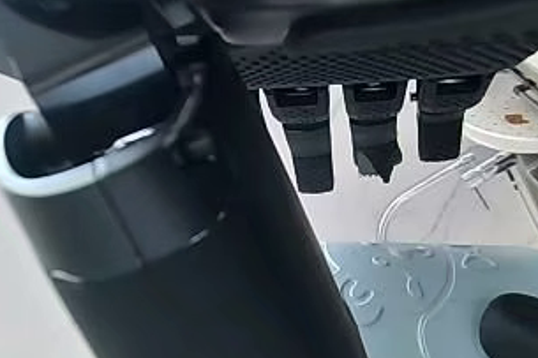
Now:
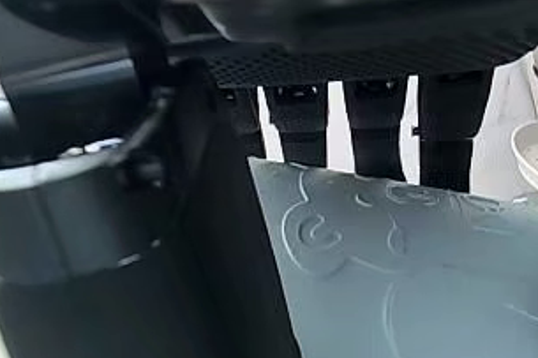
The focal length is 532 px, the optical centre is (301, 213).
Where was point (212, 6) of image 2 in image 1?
on the gripper
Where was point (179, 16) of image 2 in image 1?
on the gripper
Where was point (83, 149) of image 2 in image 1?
moved
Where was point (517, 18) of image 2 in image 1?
on the gripper
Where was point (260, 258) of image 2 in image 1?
moved
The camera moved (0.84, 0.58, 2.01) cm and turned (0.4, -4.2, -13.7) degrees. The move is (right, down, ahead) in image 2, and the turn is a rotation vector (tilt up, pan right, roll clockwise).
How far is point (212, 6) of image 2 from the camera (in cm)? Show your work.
Match in image 1: it moves with the camera, so can't triangulate
Depth by eye ≈ 5.5 cm
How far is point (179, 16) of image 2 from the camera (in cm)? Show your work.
Match in image 1: it moves with the camera, so can't triangulate
Depth by eye ≈ 6.0 cm
